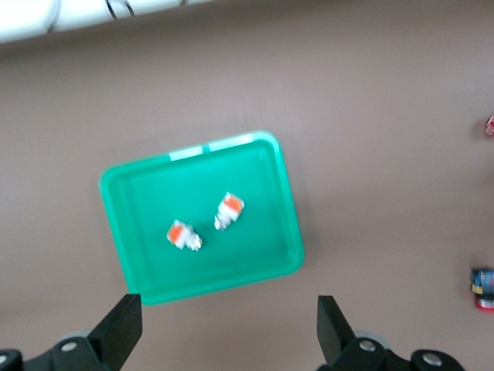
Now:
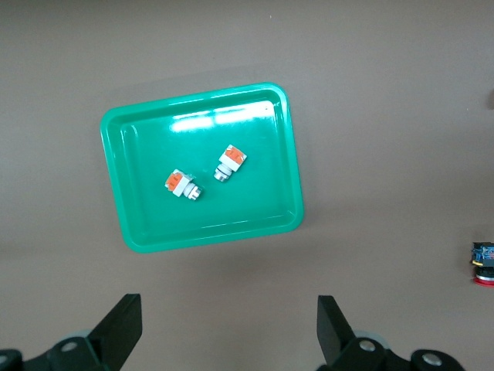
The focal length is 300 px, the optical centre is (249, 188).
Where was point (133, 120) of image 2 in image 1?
[130, 176]
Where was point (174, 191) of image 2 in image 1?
[177, 243]
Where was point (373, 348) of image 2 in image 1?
on the gripper
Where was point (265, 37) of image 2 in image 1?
[255, 88]
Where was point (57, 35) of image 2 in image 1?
[52, 99]
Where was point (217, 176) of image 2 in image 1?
[217, 226]
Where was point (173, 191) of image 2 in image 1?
[175, 243]
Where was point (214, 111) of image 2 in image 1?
[210, 162]
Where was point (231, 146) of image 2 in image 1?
[228, 194]
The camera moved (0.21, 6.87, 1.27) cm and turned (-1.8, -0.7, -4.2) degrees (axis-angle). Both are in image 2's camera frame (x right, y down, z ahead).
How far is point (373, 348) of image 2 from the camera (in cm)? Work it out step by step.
Match in image 1: it moves with the camera, so can't triangulate
Depth by eye ~ 10.1 cm
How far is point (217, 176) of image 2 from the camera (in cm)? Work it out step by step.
Match in image 1: (217, 226)
Lens distortion: small
Without the rotation = (217, 226) rotated by (1.8, 0.7, 4.2) degrees = (218, 214)
Shift in y = 214 - 176 = 38 px
Pixels from centre = 214 - 188 = 26 px
Depth = (focal length * move down - pixels from centre * move ahead) / shift = (300 * 6.87 - 26 * 1.27) / 38 = (2061 - 33.02) / 38 = 2027.98 / 38 = 53.4 cm
